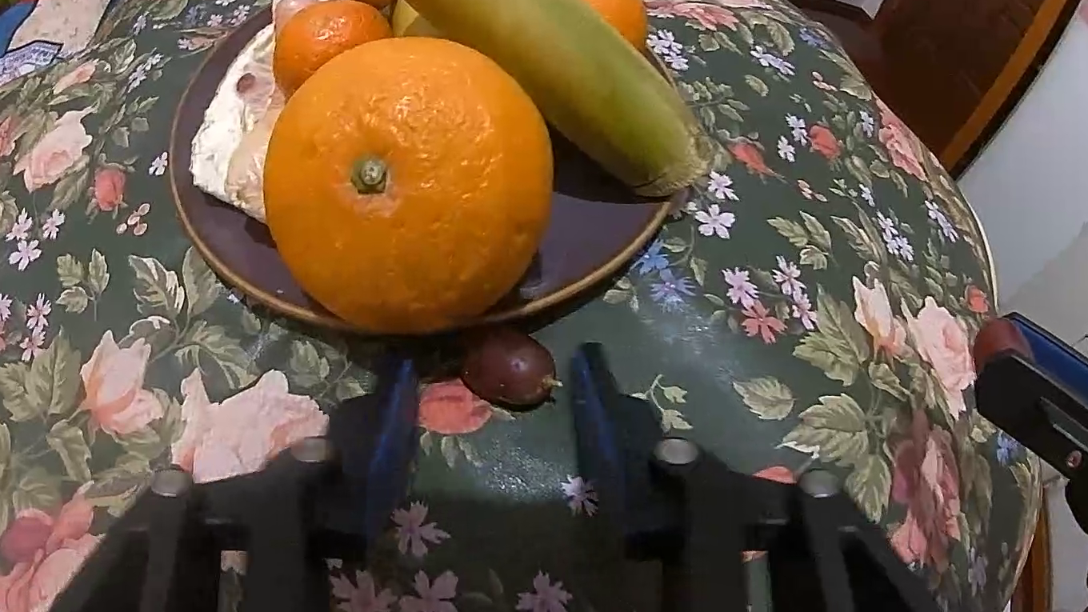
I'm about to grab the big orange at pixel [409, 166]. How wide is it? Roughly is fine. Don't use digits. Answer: Six centimetres.
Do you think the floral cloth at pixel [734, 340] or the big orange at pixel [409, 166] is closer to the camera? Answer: The big orange.
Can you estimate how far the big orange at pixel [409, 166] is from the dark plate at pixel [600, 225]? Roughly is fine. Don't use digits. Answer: Eight centimetres.
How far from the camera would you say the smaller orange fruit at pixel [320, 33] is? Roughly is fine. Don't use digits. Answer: Twelve centimetres.
